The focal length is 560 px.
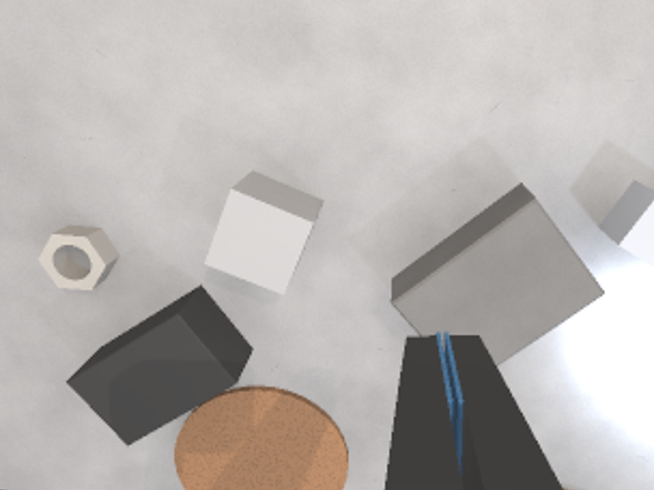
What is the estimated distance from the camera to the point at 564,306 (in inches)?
8.92

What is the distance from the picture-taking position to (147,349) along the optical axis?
255 mm

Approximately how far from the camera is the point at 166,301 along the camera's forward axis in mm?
282

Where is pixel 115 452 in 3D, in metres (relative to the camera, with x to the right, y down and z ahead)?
(-0.111, 0.111, 0.317)

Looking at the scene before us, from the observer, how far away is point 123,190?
266 mm

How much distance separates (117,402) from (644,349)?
0.826ft

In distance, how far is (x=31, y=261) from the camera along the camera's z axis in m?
0.283

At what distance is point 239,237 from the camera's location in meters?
0.229

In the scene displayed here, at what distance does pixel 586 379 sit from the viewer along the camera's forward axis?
270mm

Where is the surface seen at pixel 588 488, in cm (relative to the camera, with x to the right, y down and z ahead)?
(14.5, 13.5, 29.2)

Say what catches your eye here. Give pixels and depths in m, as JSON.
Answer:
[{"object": "nut", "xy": [69, 267], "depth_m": 0.275}, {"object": "block", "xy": [498, 278], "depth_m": 0.226}, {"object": "coaster", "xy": [261, 458], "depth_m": 0.303}]

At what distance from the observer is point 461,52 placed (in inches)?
8.93
